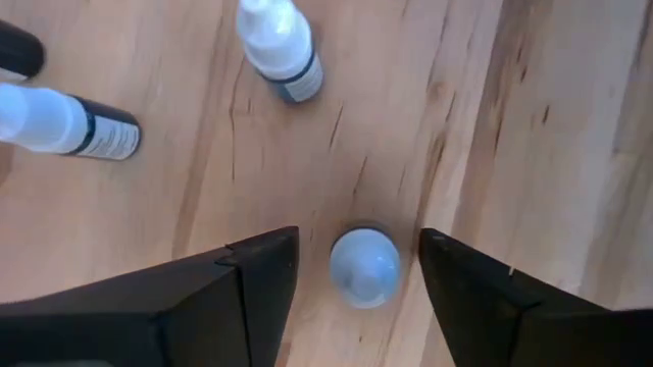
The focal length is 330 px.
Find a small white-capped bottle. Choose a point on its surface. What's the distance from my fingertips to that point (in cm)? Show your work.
Where the fingertips would meet: at (364, 242), depth ≈ 10.9 cm
Small white-capped bottle: at (272, 25), depth ≈ 7.2 cm
Forward = object depth - fingertip depth = 7.2 - 10.9 = -3.7 cm
Right of the fingertips ≈ -2.4 cm
Down from the fingertips ≈ -5.4 cm
Total distance = √(forward² + right² + down²) = √((-3.7)² + (-2.4)² + (-5.4)²) = 7.0 cm
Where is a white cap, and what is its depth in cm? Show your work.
Location: (365, 265)
Edge pixels: (365, 228), (365, 308)
Span in the image = 308 - 228 = 80 px
Actual span ≈ 2.2 cm
Depth = focal length · actual span / span in the image = 330 · 2.2 / 80 = 9.1 cm
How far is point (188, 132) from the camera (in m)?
0.114
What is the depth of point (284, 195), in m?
0.111
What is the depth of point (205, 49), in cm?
11.5
